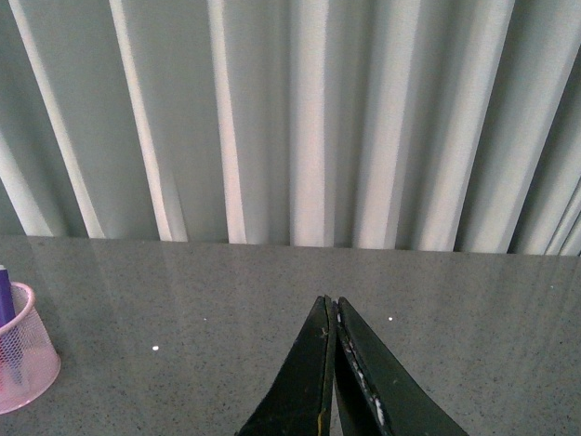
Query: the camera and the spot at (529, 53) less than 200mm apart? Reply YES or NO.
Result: NO
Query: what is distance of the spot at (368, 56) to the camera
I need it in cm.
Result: 51.2cm
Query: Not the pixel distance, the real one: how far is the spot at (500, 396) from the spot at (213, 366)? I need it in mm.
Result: 309mm
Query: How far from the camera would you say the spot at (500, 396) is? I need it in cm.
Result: 37.8cm
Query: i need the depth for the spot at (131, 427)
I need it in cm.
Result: 35.0cm
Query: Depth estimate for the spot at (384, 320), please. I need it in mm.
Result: 478mm
